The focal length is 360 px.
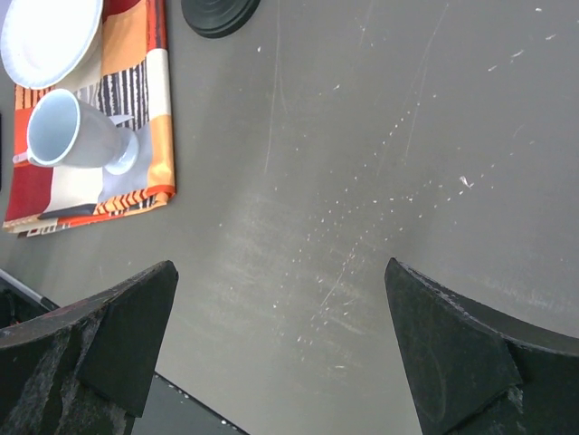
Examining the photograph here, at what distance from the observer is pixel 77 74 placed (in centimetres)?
52.3

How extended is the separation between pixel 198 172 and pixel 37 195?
280 mm

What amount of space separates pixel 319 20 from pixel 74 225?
16.27 inches

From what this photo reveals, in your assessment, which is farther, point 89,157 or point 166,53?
point 166,53

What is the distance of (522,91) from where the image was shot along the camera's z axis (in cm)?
31.0

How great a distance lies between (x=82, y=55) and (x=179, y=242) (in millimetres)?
290

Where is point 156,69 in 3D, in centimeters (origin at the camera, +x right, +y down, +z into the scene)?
(-17.2, -19.4, 45.3)

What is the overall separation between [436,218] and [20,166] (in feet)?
1.975

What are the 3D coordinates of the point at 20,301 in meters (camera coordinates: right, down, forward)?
(-0.389, 0.117, 0.507)

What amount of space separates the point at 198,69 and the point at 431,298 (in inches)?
17.04

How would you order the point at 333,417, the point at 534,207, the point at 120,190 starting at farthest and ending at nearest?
the point at 120,190 > the point at 333,417 > the point at 534,207

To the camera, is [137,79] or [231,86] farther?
[137,79]

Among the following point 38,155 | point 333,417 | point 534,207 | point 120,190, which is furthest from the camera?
point 120,190

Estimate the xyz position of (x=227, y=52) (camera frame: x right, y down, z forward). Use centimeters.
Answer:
(-7.6, -20.6, 43.3)

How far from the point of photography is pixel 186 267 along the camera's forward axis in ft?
1.376

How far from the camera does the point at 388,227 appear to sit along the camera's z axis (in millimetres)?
339

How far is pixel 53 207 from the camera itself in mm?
500

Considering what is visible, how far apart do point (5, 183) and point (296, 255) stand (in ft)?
1.684

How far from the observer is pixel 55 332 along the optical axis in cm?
7.7

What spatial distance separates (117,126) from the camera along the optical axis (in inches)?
18.93

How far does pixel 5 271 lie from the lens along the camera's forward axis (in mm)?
542

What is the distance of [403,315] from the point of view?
0.412ft

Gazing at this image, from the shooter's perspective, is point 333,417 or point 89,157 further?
point 89,157
